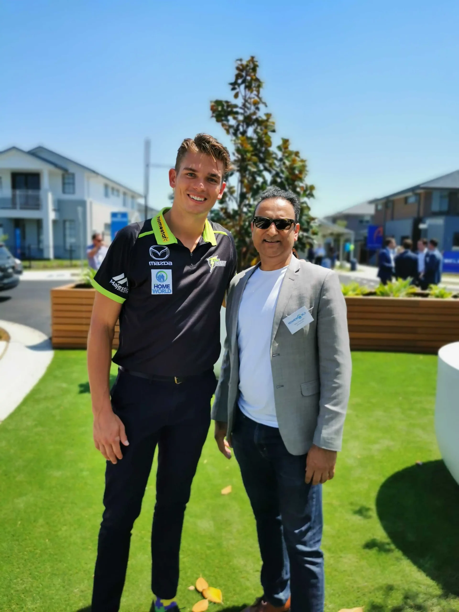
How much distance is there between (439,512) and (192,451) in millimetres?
2006

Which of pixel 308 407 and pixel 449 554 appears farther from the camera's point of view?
pixel 449 554

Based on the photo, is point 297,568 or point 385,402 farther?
point 385,402

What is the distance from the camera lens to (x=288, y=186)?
4.91 m

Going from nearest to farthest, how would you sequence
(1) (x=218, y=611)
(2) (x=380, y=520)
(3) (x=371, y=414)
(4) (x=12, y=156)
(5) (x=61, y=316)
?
(1) (x=218, y=611)
(2) (x=380, y=520)
(3) (x=371, y=414)
(5) (x=61, y=316)
(4) (x=12, y=156)

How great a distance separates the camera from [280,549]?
208cm

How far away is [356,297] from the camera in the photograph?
7305 mm

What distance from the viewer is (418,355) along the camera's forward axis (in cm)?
716

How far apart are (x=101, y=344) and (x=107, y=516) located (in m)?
0.77

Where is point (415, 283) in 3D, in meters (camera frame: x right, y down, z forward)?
(4.98, -0.59, 11.55)

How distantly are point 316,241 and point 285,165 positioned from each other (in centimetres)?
104

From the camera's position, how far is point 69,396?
4992 mm

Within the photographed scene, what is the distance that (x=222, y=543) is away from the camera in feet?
8.73

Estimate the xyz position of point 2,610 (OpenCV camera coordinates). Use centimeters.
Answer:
(-112, 150, 211)

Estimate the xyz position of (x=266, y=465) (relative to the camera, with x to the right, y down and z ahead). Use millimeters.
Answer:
(169, 724, 1956)

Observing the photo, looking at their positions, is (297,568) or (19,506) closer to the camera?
(297,568)

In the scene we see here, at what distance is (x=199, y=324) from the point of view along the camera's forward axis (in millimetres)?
1936

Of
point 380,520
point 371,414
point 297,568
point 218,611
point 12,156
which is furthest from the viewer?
point 12,156

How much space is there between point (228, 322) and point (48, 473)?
229cm

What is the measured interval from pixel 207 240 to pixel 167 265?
0.91 ft

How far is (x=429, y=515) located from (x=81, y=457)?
2711mm

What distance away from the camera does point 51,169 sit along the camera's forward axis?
3014cm

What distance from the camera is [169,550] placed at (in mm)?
2105
